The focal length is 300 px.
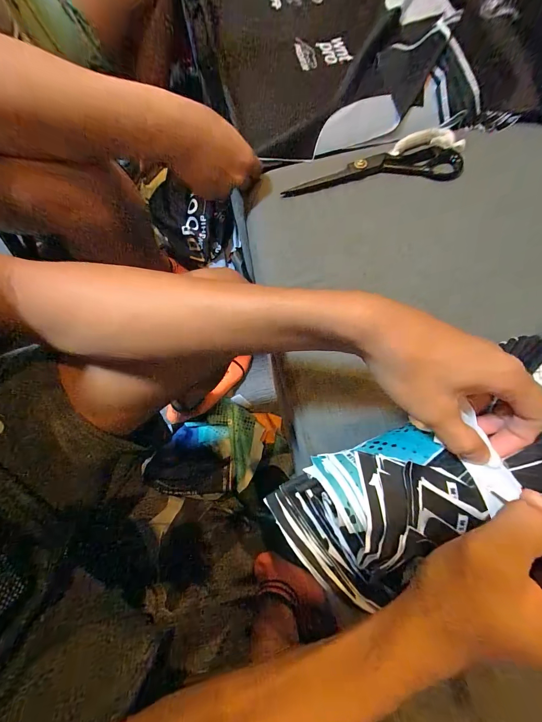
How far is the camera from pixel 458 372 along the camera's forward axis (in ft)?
0.56

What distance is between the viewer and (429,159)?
0.40 metres

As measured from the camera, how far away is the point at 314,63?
0.47 m

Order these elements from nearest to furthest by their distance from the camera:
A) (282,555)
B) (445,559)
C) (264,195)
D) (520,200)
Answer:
1. (445,559)
2. (264,195)
3. (520,200)
4. (282,555)

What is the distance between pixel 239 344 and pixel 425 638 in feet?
0.62

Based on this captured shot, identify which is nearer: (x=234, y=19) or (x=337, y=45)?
(x=337, y=45)

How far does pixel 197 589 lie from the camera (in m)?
0.57

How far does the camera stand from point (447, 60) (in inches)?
17.10

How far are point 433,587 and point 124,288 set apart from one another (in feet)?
0.85

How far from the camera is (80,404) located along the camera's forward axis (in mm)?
253

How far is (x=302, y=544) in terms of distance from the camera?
0.26 metres

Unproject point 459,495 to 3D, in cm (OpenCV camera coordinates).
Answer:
(12.0, 8.6, 19.1)

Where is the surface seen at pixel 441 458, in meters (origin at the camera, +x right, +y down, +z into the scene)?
(0.117, 0.067, 0.205)

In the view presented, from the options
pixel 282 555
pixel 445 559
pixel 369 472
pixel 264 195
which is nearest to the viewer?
pixel 445 559

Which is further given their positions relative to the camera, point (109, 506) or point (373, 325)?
point (109, 506)

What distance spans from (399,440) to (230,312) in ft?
0.52

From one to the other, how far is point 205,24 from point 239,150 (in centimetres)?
50.8

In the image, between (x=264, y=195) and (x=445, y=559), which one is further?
(x=264, y=195)

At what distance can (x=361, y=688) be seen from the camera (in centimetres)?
15.7

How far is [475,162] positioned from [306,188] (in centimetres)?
22.7

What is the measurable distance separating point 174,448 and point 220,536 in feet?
0.66

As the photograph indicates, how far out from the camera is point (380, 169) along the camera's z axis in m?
0.39

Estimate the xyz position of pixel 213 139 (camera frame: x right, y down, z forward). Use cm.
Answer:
(-6.4, -24.9, 33.7)
